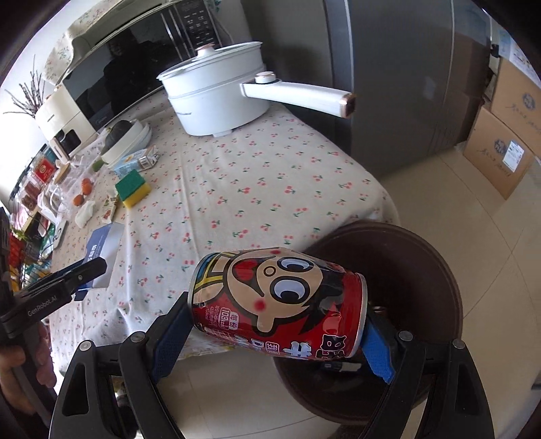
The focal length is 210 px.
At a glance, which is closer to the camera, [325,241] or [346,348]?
[346,348]

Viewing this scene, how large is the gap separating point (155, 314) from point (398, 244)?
13.28 inches

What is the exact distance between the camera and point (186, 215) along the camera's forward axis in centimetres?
28.9

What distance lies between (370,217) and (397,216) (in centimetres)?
8.5

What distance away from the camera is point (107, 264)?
0.17m

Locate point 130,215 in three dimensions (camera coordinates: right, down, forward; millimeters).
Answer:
(-264, -42, 322)

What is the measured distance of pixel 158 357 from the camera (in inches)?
2.47

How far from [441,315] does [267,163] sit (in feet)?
1.16

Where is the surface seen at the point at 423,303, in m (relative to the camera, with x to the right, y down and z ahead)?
(0.238, 0.103, 0.253)

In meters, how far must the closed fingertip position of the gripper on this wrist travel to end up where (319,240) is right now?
0.13

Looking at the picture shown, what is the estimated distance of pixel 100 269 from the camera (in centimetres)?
15.7

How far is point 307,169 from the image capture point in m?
0.29

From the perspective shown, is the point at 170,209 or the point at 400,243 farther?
the point at 170,209

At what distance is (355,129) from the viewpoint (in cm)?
40.0

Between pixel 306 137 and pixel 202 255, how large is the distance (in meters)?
0.27

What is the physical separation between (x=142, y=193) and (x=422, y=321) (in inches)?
21.24

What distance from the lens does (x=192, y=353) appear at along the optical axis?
36.1 cm

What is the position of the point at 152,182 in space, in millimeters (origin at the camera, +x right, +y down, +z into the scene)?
(-241, -113, 362)

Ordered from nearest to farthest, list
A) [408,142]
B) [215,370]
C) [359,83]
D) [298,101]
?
[298,101]
[359,83]
[215,370]
[408,142]

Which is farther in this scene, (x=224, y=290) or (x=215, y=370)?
(x=215, y=370)

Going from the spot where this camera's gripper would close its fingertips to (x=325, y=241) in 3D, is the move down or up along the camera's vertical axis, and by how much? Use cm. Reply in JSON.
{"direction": "up", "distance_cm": 3.2}

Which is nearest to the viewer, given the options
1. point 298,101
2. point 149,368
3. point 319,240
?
point 149,368

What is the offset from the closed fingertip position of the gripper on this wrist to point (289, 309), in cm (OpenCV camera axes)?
(0.6, -0.5, -4.3)

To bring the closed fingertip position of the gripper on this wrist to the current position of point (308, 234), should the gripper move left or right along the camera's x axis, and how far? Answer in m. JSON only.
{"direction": "right", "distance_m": 0.040}

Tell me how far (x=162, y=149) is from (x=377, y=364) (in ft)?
1.81

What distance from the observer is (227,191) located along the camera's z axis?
0.979 ft

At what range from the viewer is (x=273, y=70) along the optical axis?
58.2cm
